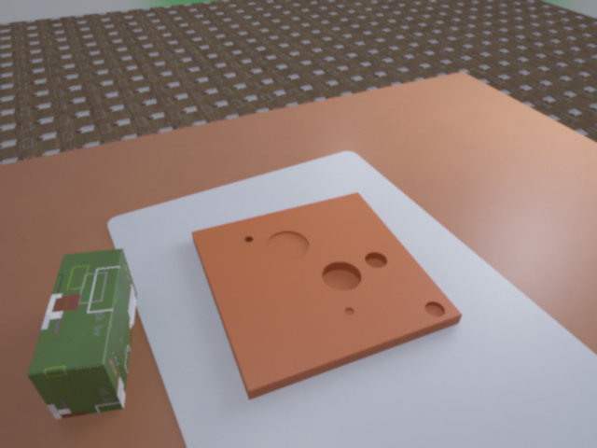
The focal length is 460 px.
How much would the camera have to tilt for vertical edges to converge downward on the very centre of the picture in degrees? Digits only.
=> 50
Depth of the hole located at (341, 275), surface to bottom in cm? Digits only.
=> 1.2
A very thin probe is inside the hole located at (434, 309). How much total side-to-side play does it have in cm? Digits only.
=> 1.8
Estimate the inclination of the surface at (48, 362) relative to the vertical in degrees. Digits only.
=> 90
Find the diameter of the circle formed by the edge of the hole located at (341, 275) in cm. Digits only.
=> 3.9
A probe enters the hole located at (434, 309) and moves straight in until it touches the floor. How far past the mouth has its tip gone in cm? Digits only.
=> 0.6
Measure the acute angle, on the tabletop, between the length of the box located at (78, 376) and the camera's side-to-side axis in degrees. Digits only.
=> 80
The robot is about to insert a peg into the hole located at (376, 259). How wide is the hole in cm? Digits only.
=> 2.3
